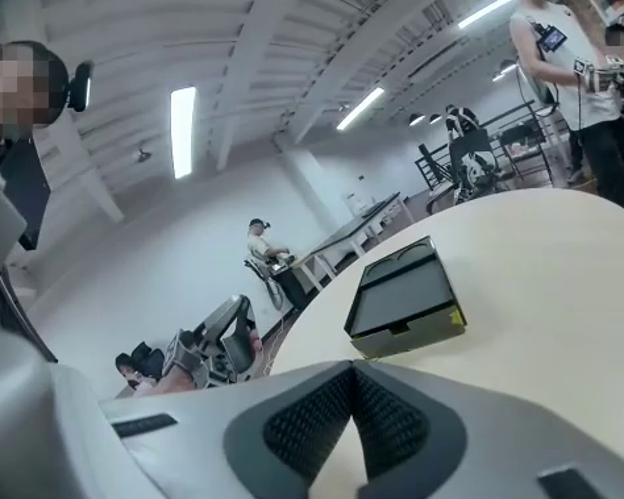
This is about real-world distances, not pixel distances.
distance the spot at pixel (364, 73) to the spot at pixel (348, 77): 3.3ft
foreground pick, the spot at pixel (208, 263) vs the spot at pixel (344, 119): The spot at pixel (208, 263)
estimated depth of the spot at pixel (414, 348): 0.9ft
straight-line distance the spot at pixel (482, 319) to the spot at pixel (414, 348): 0.4ft
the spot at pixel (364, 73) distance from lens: 9.4ft
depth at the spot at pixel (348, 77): 7.6ft
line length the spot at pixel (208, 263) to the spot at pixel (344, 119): 11.1ft
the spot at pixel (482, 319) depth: 0.7ft
